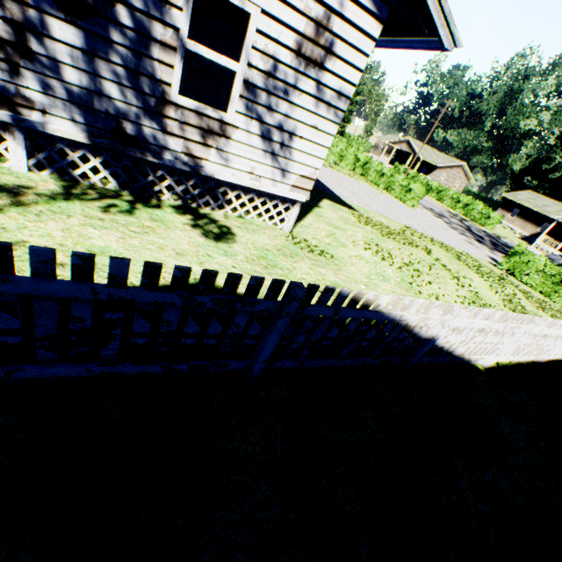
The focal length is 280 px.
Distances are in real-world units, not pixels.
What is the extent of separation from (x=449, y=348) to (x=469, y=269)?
697cm

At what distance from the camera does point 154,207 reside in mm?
5152

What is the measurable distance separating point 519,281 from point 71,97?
2432 cm

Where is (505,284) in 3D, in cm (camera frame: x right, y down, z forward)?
(880, 12, 1102)

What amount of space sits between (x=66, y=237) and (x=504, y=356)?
25.2ft

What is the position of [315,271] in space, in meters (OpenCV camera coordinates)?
(0.70, -0.19, 5.68)

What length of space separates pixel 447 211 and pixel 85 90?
41515 mm

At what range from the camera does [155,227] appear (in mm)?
4609

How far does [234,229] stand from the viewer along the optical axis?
5.66m

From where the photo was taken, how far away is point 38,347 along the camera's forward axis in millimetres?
1957

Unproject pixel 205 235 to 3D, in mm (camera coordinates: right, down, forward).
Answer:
(-1363, -812, 5043)

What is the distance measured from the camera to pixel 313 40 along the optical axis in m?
4.67

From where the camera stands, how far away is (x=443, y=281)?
27.1 feet

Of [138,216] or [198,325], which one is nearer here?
[198,325]

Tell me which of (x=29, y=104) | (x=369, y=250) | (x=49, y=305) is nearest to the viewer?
(x=49, y=305)

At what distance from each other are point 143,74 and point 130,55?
245 mm

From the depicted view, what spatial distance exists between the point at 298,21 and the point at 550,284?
2096 centimetres

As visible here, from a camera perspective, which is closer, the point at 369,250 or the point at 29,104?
the point at 29,104

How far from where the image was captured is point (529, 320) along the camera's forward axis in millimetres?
4848

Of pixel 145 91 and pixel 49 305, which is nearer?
pixel 49 305

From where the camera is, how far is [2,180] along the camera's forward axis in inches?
161

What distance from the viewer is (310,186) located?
6.32 metres

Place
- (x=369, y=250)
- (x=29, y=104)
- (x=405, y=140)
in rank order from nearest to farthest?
(x=29, y=104) → (x=369, y=250) → (x=405, y=140)
